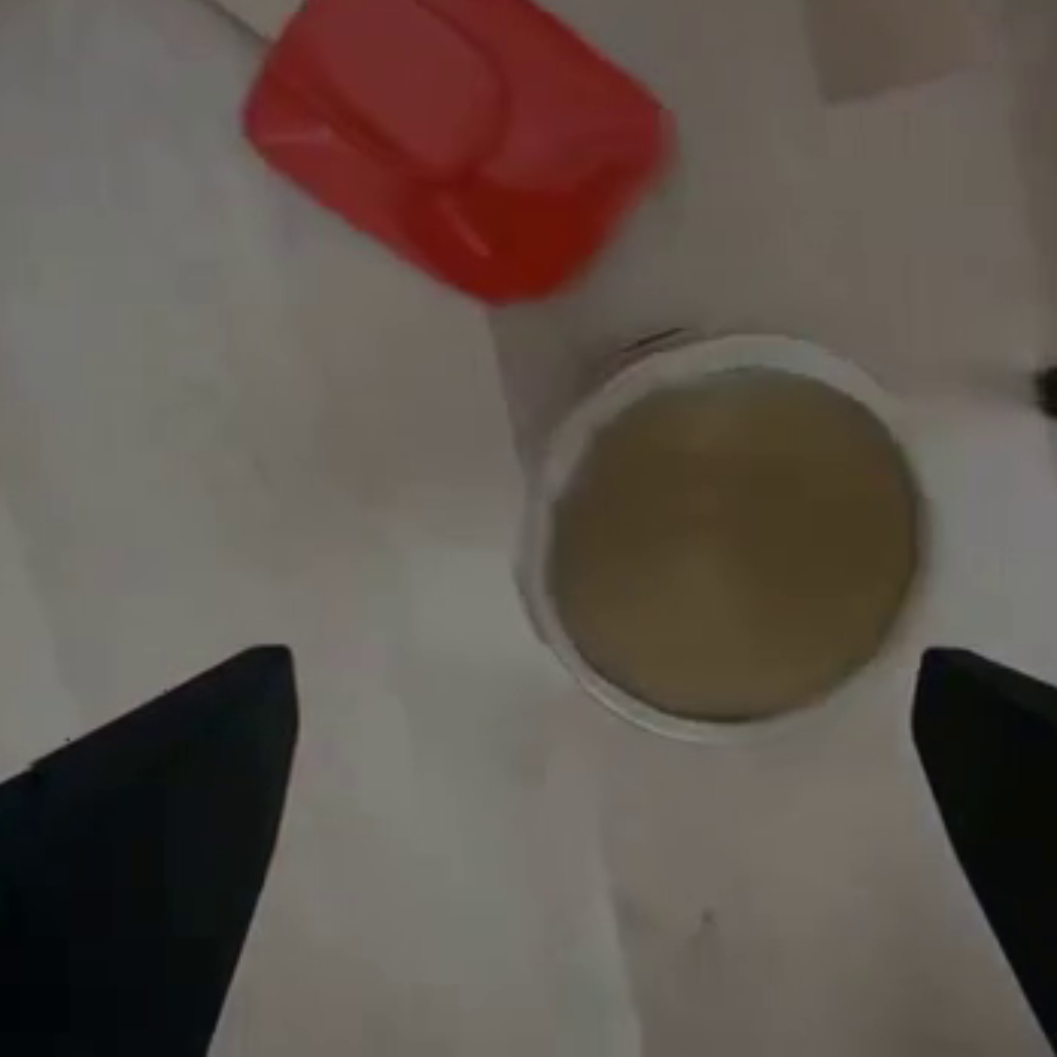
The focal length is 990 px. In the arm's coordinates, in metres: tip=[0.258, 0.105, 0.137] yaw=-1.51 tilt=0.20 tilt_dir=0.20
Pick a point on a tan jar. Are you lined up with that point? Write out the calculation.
Tan jar: pixel (727, 542)
Going straight down, the gripper lands at: (595, 601)
Gap right in the picture ≈ 0.019 m
Gap up in the picture ≈ 0.010 m
Picture right, in the arm's axes = (cos(yaw), sin(yaw)) = (cos(-1.51), sin(-1.51)) = (0.061, -0.998)
Picture up, in the arm's axes = (-sin(yaw), cos(yaw)) = (0.998, 0.061)
Move = gap right × picture right + gap up × picture up = 0.019 × (0.061, -0.998) + 0.010 × (0.998, 0.061) = (0.011, -0.018) m
Goal = tip + move = (0.258, 0.105) + (0.011, -0.018) = (0.269, 0.087) m
Distance to move = √(0.011² + (-0.018)²) = 0.021 m
Lined up (within 0.02 m)? 0.021 ≥ 0.02, so no
